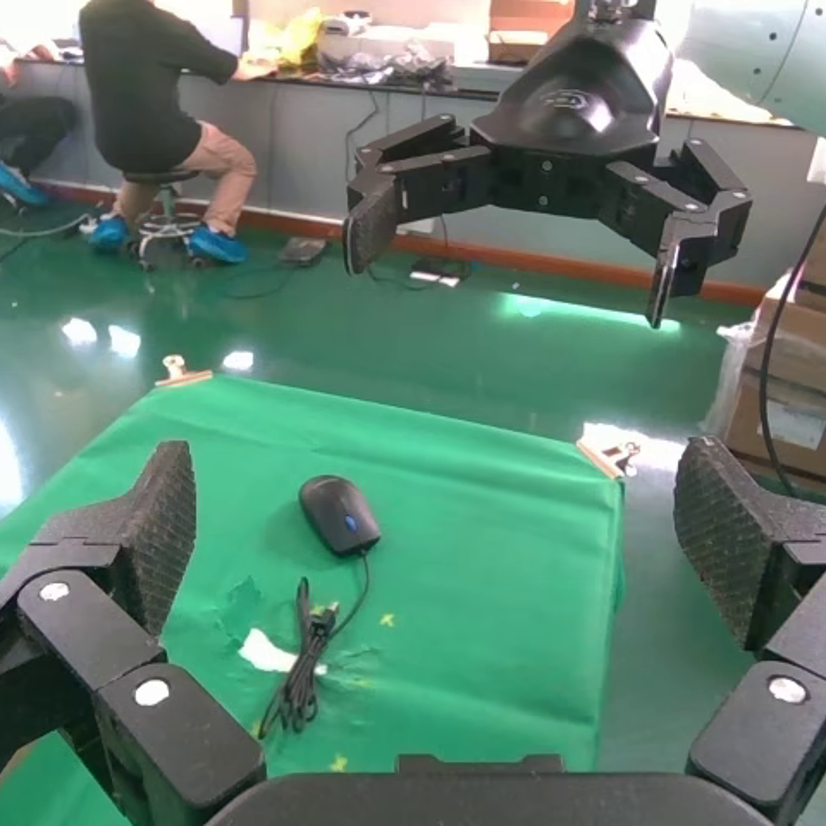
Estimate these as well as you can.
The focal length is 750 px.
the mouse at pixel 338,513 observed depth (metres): 0.745
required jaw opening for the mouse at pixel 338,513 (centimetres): 5.9
